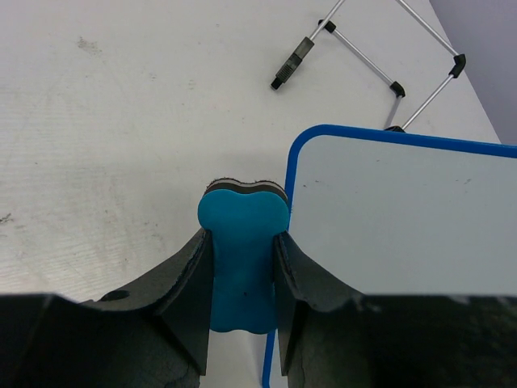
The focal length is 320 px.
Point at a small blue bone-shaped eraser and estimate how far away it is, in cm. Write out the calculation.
Pixel: (245, 214)
Opposite edges: (238, 328), (244, 184)
Span in pixels = sqrt((244 - 238)^2 + (328 - 184)^2) = 144 px
Actual span: about 6.3 cm
Distance from the camera = focal length * actual span / span in pixels = 320 * 6.3 / 144 = 14.0 cm
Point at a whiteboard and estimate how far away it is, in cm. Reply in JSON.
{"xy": [401, 213], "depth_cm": 18.6}
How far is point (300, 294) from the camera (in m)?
0.073
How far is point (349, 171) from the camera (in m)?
0.181
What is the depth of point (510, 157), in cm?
17.6
